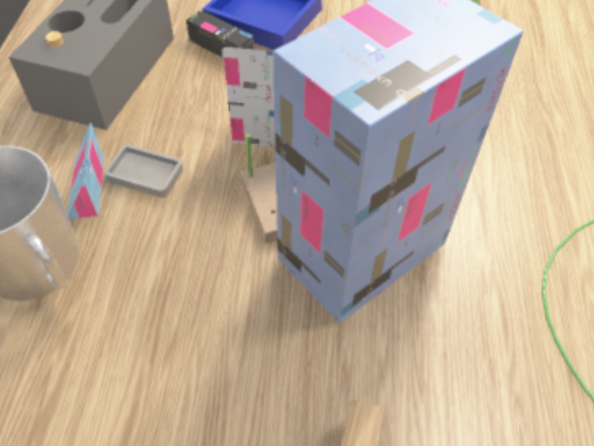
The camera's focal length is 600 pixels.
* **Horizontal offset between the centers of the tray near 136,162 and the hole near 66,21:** 18.9 cm
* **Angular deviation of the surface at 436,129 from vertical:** 0°
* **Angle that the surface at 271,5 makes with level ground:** 0°
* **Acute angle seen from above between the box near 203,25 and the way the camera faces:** 54°
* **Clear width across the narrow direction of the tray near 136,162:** 3.9 cm
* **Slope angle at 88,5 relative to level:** 1°
